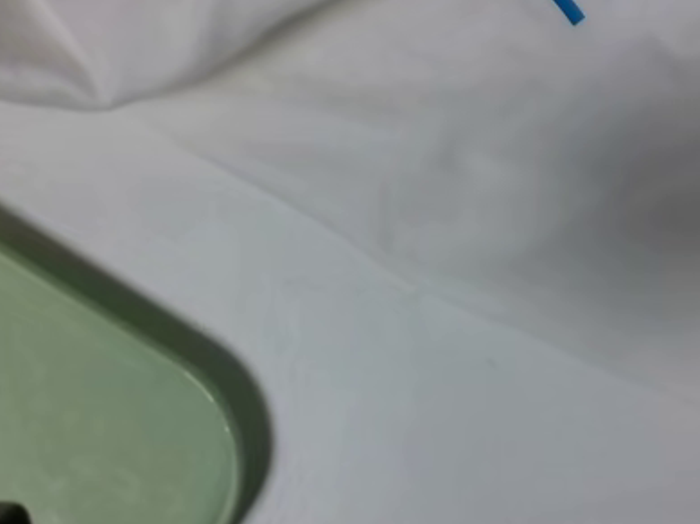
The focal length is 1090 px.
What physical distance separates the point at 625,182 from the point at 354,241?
7.4 centimetres

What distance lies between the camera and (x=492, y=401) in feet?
0.973

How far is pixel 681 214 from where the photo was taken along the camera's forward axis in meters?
0.284

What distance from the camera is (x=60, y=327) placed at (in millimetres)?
306

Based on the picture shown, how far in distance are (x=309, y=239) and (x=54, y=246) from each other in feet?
0.230

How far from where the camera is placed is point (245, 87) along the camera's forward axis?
11.72 inches

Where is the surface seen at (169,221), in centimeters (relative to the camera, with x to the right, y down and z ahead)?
(-4.9, -1.1, 30.4)

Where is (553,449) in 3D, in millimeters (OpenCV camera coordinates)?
(56, 52, 295)

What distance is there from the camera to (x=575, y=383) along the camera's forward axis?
0.293 metres

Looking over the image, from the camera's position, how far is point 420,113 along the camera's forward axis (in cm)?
29.1

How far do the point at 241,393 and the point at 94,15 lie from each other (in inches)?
4.18

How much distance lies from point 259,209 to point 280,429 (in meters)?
0.062

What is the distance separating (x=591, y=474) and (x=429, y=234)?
0.263 ft

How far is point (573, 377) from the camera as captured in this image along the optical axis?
29.3 cm

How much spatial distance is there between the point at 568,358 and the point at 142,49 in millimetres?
135

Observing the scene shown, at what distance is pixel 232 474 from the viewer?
300 mm

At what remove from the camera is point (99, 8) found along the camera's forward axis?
0.266m

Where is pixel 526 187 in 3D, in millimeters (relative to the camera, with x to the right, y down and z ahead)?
(47, -20, 289)
